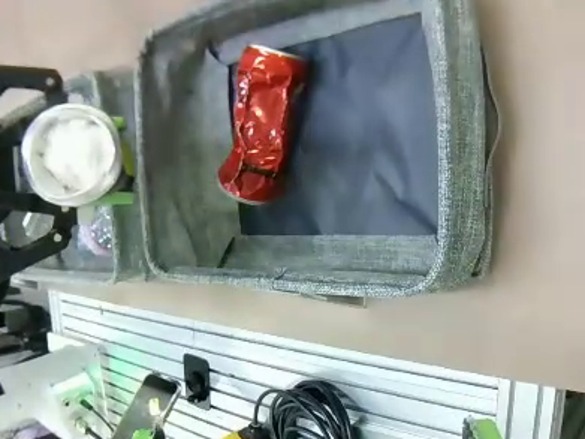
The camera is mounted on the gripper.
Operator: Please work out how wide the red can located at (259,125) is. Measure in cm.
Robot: 4.9 cm
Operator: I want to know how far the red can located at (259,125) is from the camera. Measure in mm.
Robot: 418 mm
